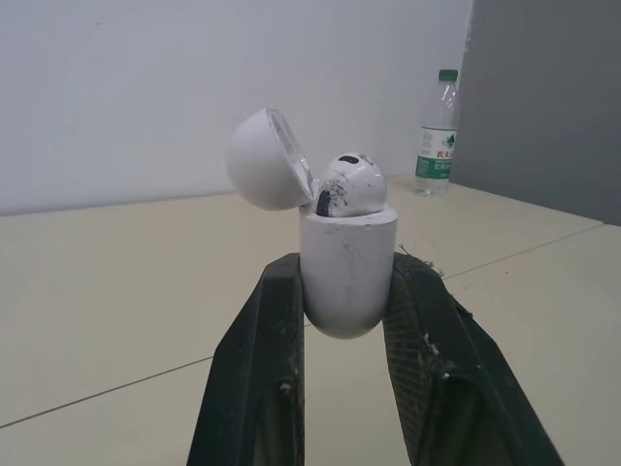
Input: From the camera, how far is the open earbud case at pixel (346, 244)? I need it in inches. Leave out the unit.
Output: 2.9
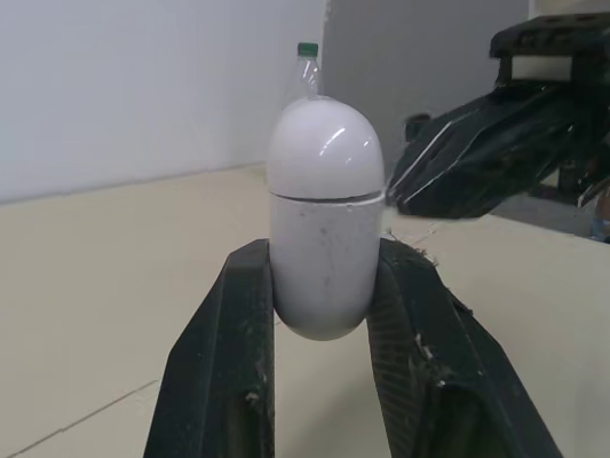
Input: From the camera, how far is the case at pixel (323, 221)? I need it in inches. Leave out the unit.
Output: 3.0
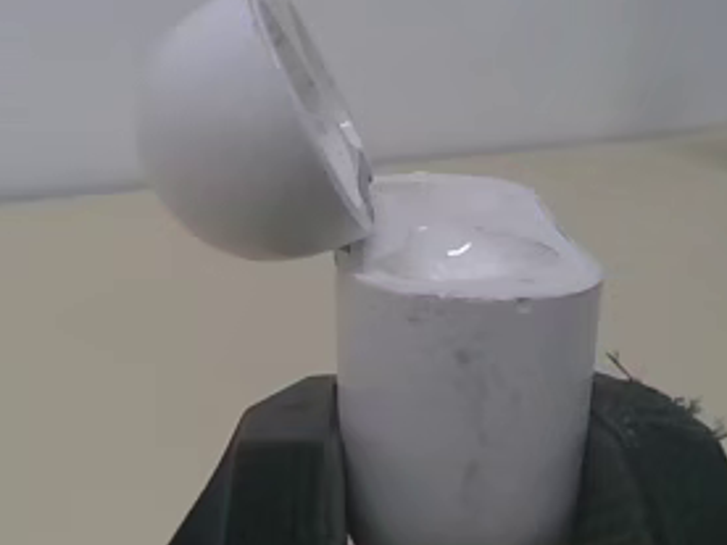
Input: From the camera, how far is pixel (622, 398)? I need it in inches. Leave out the unit.
Output: 3.2
